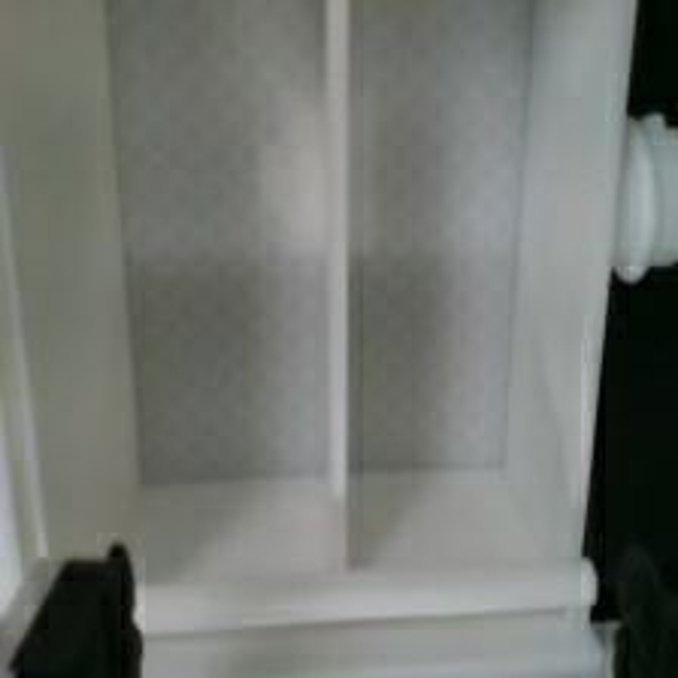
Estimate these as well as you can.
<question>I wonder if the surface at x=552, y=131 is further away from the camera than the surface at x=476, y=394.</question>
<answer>No</answer>
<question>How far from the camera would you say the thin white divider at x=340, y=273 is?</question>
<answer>154 mm</answer>
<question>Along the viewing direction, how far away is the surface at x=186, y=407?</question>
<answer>157 mm</answer>
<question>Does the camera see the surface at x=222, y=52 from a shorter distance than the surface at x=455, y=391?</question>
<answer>Yes</answer>
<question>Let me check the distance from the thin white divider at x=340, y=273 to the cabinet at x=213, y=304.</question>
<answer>41 mm</answer>
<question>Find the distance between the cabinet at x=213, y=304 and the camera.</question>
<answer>152 mm</answer>
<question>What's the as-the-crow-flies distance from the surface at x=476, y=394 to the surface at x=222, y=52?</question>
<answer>103 mm</answer>
